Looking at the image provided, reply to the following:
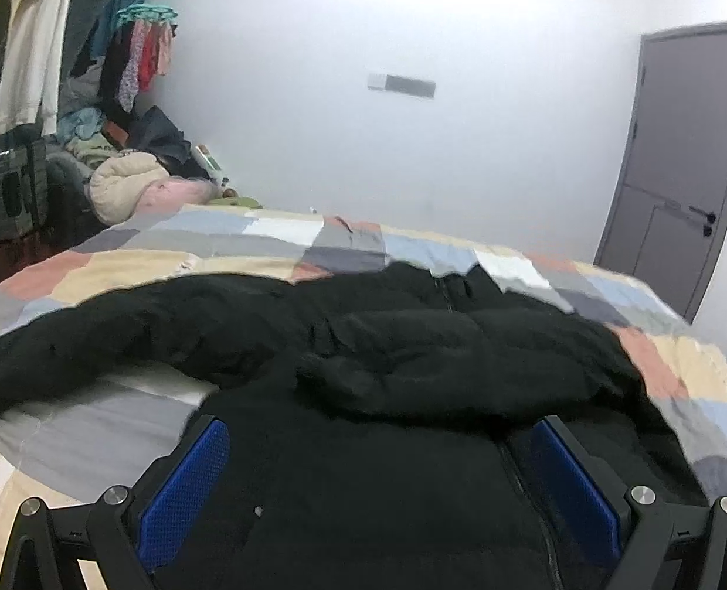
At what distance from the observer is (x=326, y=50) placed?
62.00 inches

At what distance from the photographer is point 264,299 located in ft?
1.525

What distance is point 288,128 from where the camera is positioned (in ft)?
5.781

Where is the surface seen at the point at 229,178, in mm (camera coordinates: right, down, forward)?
(-761, -664, 1881)

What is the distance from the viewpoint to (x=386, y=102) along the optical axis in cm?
169.9

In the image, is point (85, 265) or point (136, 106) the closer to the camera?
point (85, 265)

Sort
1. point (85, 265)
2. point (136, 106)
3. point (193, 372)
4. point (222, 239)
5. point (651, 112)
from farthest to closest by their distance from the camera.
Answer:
point (136, 106), point (651, 112), point (222, 239), point (85, 265), point (193, 372)

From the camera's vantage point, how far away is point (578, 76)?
1524 millimetres

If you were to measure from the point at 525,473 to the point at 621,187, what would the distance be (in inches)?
86.63

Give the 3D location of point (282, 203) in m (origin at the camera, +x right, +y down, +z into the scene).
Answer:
(-0.452, -0.513, 1.950)

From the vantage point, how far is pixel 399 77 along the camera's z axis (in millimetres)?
1633

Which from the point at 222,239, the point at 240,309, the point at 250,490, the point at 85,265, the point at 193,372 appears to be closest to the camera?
the point at 250,490

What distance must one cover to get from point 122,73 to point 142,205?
2.266 feet

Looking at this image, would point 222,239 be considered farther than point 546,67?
No

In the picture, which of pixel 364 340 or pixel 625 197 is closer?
pixel 364 340

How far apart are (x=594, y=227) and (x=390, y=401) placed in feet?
7.165

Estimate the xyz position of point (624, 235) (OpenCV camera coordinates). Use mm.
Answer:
(1523, -370, 1700)

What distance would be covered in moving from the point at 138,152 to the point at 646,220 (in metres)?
2.698

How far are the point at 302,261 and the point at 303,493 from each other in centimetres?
55.9

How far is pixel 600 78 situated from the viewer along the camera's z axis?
1505mm

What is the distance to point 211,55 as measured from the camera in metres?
1.558

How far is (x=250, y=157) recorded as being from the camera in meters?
1.833

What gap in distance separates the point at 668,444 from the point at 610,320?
0.449 meters
